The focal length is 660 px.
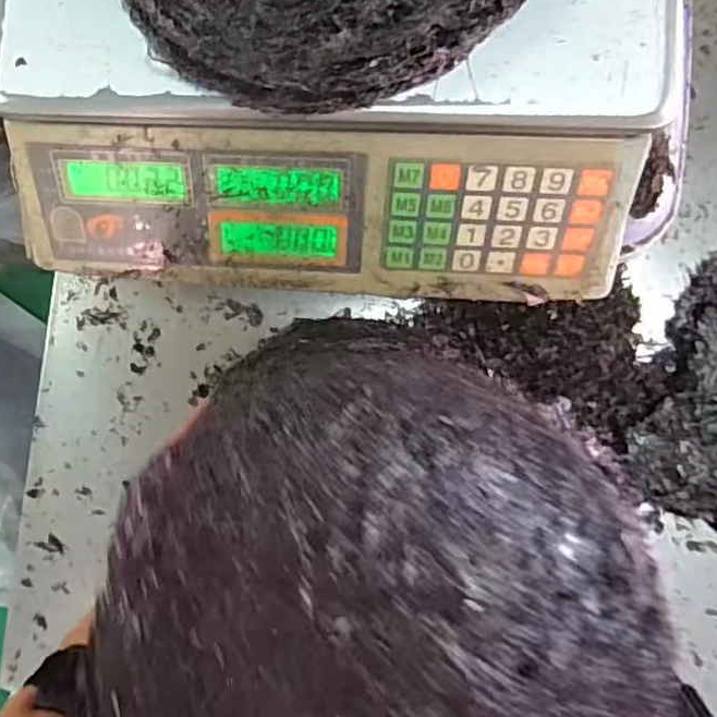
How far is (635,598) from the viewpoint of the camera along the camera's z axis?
0.250 metres

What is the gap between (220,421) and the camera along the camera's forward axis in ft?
0.861

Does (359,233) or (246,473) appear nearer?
(246,473)

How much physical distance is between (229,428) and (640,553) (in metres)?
0.147

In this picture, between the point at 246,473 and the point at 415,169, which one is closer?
the point at 246,473

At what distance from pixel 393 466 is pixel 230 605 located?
78mm

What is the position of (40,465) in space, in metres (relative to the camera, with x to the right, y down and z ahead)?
(-0.272, 0.091, 0.558)

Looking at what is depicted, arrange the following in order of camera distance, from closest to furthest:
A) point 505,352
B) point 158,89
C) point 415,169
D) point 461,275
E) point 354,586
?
point 354,586, point 158,89, point 415,169, point 461,275, point 505,352

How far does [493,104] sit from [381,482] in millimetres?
172

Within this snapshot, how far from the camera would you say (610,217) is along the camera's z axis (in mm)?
352

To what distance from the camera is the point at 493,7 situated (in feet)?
0.882

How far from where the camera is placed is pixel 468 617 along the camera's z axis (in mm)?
254

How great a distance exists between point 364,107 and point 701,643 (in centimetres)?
51.4

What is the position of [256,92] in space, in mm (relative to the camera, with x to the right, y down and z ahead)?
(-45, -119, 280)

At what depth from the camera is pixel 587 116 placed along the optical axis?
299 millimetres

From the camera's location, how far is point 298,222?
35.5 cm

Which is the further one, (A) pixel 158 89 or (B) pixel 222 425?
(A) pixel 158 89

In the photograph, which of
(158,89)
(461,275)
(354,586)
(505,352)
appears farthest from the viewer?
(505,352)

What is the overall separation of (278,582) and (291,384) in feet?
0.233

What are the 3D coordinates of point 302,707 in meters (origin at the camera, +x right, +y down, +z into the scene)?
(-0.022, 0.121, 0.258)

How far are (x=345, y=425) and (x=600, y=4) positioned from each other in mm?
219

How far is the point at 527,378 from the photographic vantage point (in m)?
0.554

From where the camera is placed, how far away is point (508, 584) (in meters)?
0.253
